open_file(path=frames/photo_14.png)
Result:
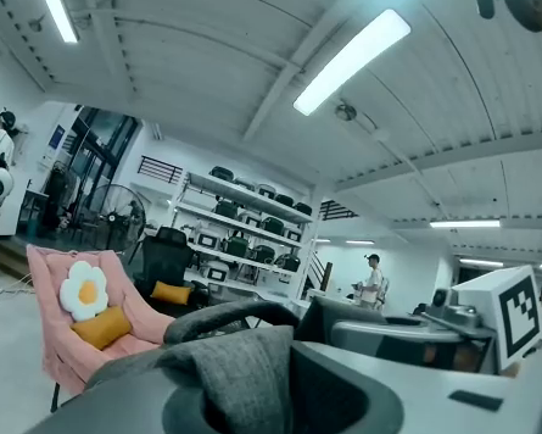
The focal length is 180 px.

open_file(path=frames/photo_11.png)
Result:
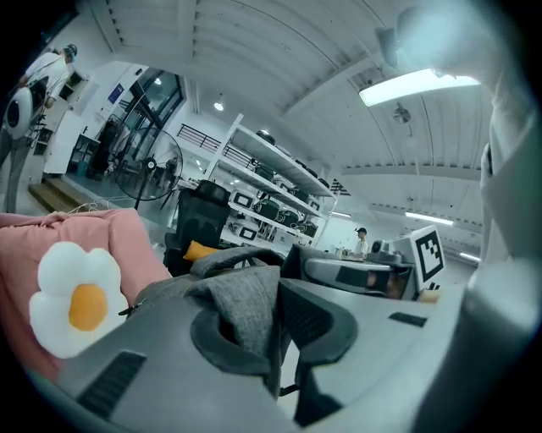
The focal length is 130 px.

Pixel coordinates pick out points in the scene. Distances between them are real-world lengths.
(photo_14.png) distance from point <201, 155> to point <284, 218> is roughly 6.7 m
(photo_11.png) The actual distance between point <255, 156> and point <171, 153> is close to 1.2 m.
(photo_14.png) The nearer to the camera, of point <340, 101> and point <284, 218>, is point <340, 101>.
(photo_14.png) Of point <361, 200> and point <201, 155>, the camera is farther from point <201, 155>.
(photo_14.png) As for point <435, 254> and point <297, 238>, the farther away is point <435, 254>.
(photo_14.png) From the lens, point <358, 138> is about 2.3 m away.
